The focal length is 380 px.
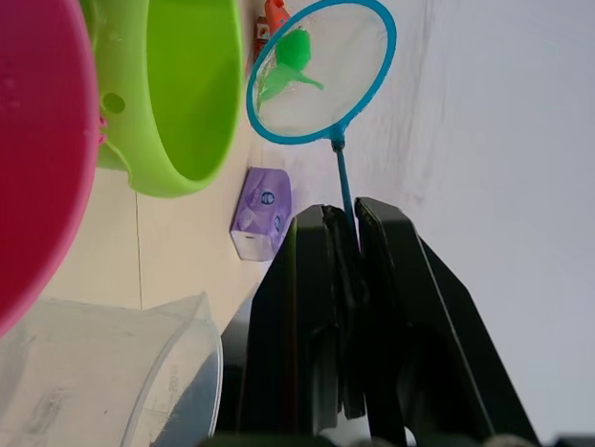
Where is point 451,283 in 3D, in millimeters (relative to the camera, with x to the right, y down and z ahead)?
(26, 10, 64)

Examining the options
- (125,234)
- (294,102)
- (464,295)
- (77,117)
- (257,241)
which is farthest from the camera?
(257,241)

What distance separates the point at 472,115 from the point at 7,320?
67.1cm

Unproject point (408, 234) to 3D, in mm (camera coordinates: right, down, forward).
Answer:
(21, 2, 70)

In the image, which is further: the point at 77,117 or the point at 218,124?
the point at 218,124

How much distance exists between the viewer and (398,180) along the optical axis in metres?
0.67

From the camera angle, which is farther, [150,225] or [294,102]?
[150,225]

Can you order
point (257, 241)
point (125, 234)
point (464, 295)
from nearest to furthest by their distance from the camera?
point (464, 295), point (125, 234), point (257, 241)

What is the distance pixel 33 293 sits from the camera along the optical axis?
10.9 centimetres

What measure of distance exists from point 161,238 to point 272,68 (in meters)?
0.23

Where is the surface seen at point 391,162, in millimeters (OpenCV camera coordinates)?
(166, -108, 659)

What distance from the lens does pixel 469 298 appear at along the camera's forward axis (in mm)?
63

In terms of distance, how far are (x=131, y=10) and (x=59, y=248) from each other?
0.294ft

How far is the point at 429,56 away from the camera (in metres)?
0.60

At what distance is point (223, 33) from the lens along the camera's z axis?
212mm

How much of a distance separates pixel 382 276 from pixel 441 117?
0.64 meters

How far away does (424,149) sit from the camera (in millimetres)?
645

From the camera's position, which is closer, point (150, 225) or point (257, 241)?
point (150, 225)

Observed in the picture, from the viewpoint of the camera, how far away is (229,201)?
55.2cm

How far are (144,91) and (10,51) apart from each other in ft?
0.14

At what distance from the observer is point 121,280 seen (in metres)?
0.30

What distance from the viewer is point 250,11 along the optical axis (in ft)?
1.67
